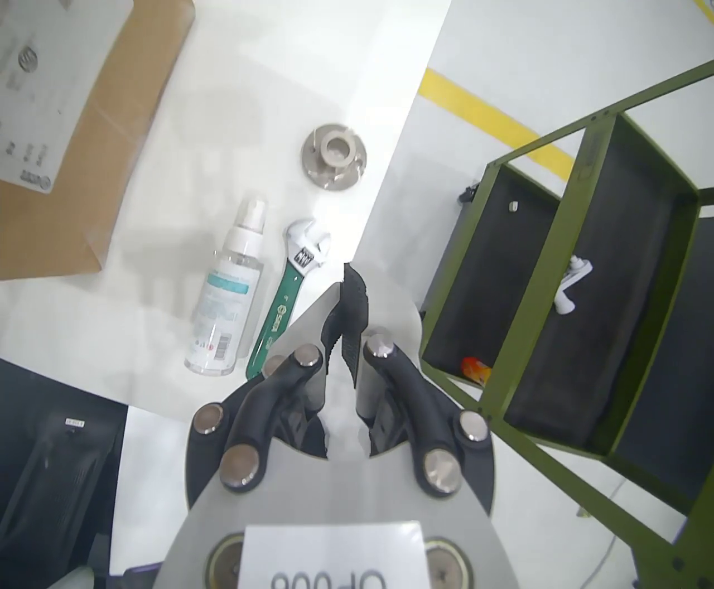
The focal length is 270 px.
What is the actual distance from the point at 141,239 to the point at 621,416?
0.92 meters

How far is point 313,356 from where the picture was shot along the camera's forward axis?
83 millimetres

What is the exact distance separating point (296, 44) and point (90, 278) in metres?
0.27

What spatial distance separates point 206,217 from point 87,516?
2.277 ft

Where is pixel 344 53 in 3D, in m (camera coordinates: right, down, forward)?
(0.000, -0.208, 0.228)

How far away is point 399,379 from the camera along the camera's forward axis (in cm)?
7.6

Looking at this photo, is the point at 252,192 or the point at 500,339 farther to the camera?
the point at 500,339

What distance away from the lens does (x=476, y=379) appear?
2.564 ft

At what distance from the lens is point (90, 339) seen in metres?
0.22

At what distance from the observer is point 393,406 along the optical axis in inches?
3.02

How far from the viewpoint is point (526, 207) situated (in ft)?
2.71

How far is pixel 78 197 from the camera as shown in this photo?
16.8 cm

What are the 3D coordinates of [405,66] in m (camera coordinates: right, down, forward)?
(0.057, -0.205, 0.237)

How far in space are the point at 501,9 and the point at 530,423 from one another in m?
1.35

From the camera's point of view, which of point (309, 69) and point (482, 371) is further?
point (482, 371)

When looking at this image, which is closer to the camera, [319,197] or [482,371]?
[319,197]

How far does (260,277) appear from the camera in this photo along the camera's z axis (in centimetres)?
23.6
